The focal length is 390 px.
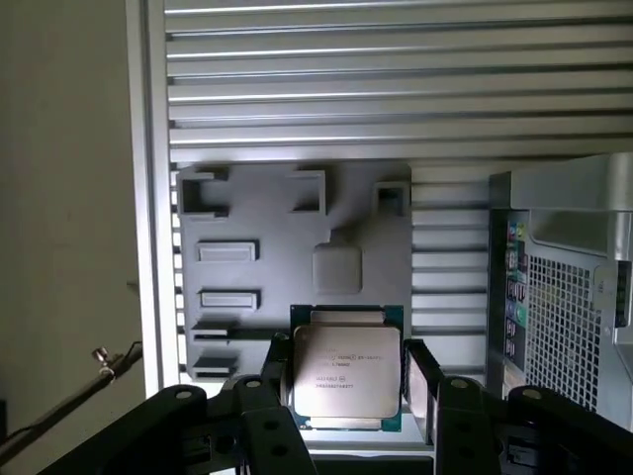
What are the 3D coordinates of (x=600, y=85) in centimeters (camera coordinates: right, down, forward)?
(25.7, -14.1, 34.8)

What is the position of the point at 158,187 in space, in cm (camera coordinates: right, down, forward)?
(-14.9, -5.1, 36.8)

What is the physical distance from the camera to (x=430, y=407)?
0.351ft

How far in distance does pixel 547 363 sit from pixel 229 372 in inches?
10.15

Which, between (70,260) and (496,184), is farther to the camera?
(70,260)

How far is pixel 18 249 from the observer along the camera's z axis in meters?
1.220

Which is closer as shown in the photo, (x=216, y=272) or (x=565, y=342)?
(x=565, y=342)

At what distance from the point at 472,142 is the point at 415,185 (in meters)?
0.063

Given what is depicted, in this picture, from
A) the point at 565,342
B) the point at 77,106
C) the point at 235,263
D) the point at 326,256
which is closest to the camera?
the point at 326,256

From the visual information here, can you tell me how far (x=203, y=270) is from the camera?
364 mm

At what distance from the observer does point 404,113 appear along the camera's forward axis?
351 mm

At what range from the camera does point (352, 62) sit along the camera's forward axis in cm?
34.9

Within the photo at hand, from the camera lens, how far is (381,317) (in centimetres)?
14.4

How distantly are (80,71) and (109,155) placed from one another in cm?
26.7

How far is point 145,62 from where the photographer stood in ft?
1.176

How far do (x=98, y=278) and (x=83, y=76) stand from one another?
61.6cm

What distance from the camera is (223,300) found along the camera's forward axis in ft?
1.162

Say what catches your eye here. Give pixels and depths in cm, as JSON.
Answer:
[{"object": "cpu", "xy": [346, 371], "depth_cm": 13.8}, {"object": "grey tray", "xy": [287, 247], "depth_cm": 35.8}]
